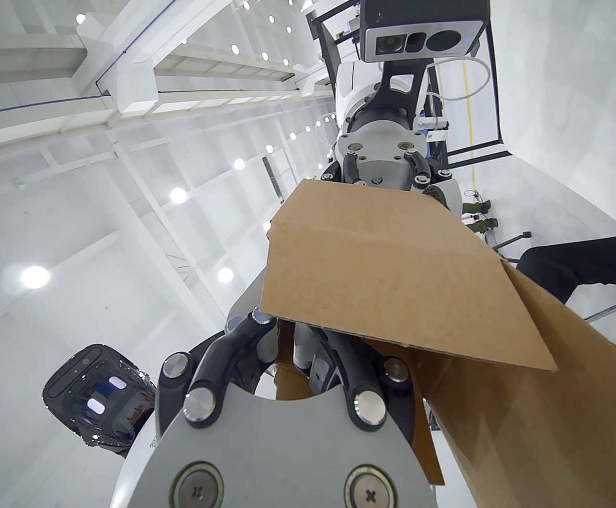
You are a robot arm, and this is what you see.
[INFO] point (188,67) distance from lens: 378.4 centimeters.
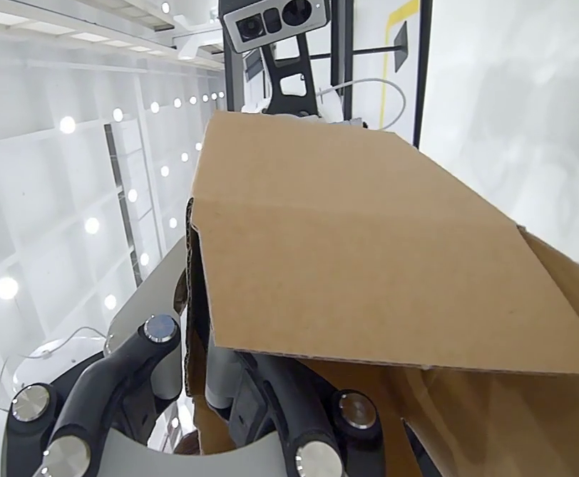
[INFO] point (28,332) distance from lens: 337.2 centimeters.
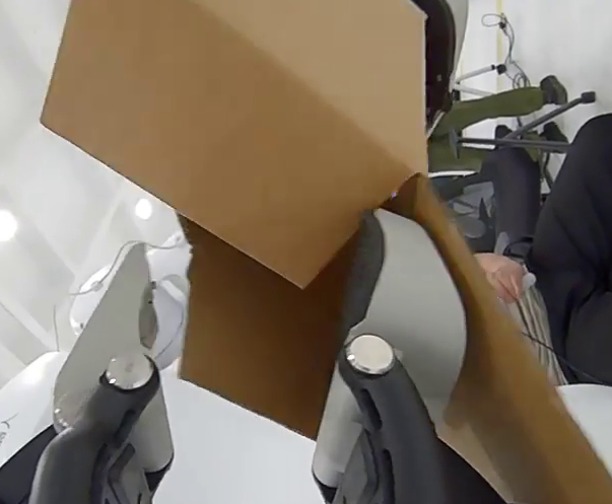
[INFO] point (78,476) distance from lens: 6.9 centimeters.
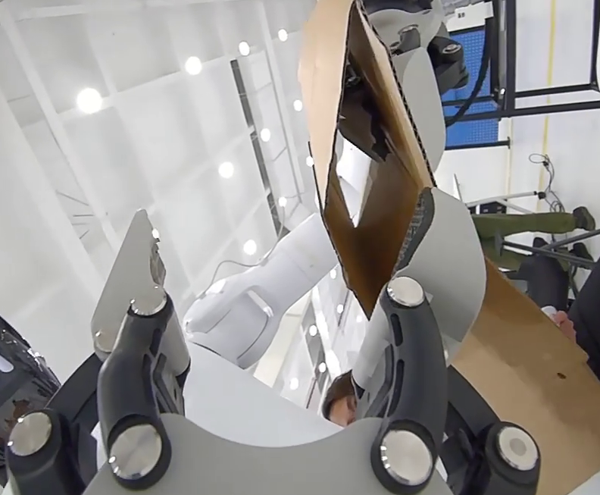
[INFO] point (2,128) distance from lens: 282.1 centimeters.
